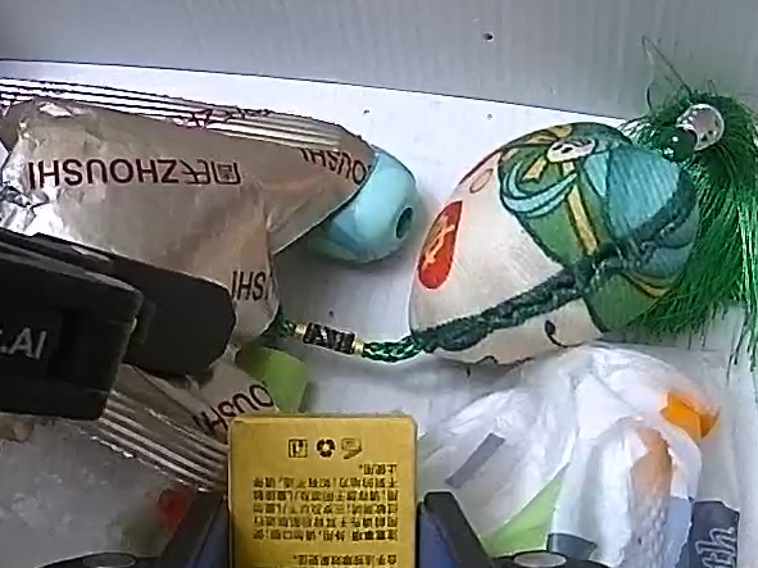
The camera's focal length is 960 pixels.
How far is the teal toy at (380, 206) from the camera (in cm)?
24.2
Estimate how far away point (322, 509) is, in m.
0.135
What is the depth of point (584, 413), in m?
0.167
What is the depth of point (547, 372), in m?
0.181
